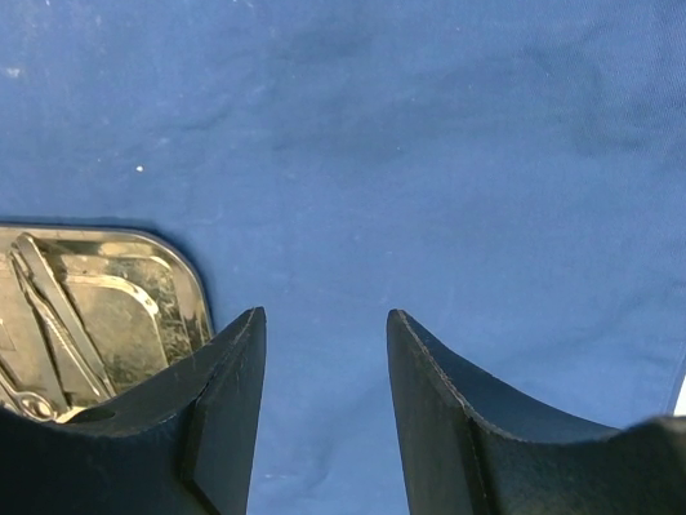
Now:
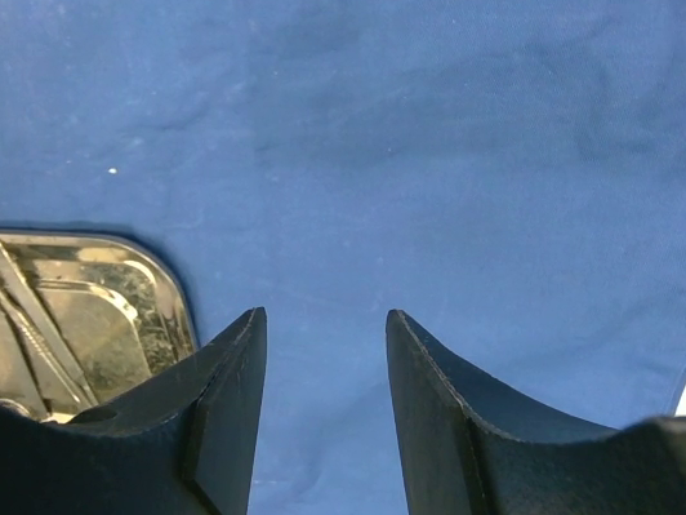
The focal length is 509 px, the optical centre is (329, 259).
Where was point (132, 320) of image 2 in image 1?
[152, 314]
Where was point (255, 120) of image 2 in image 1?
[274, 121]
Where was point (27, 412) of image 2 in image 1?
[48, 405]
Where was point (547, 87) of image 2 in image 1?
[545, 88]
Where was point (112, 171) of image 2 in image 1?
[139, 168]
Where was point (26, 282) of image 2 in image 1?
[54, 276]
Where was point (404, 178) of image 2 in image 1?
[412, 175]
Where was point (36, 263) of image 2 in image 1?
[64, 259]
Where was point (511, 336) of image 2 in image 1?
[514, 328]
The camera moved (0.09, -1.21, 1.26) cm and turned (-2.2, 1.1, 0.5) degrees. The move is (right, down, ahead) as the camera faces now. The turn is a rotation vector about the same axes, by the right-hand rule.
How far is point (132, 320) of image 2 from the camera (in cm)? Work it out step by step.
In image 1: (152, 314)
Lens distortion: small
With the camera's turn undone = (152, 314) rotated by (2.2, -1.1, -0.5) degrees = (142, 296)
Shift in y = 296 − 320 = -24 px
Pixels from centre = 296 − 259 = 37 px
Depth = (focal length × move down − pixels from centre × move ahead) ÷ shift = (509 × (-1.21) − 37 × 1.26) ÷ (-24) = (-615.89 − 46.62) ÷ (-24) = -662.51 ÷ (-24) = 27.6 cm
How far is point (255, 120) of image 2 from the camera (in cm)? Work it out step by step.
In image 1: (274, 121)
Lens distortion: small
With the camera's turn undone = (274, 121) rotated by (2.2, -1.1, -0.5) degrees = (262, 100)
Shift in y = 100 − 120 = -20 px
Pixels from centre = 100 − 259 = -159 px
Depth = (focal length × move down − pixels from centre × move ahead) ÷ shift = (509 × (-1.21) − (-159) × 1.26) ÷ (-20) = (-615.89 − (-200.34)) ÷ (-20) = -415.55 ÷ (-20) = 20.8 cm
